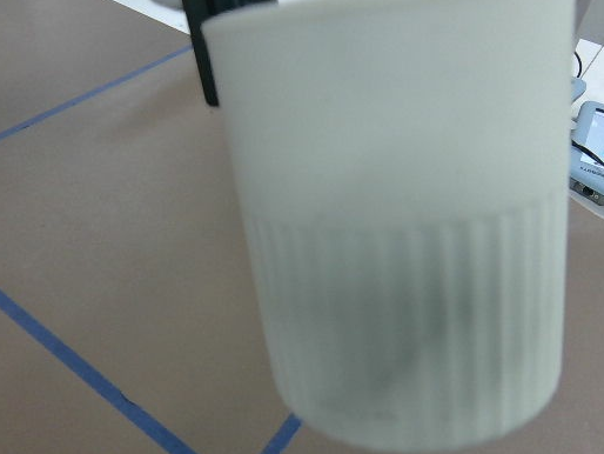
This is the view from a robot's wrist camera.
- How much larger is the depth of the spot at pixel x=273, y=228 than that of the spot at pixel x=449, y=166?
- 2.1 centimetres
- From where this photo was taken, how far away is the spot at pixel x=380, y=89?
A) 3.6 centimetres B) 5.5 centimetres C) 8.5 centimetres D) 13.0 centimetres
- D
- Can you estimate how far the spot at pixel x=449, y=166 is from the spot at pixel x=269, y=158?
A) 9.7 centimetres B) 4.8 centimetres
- B
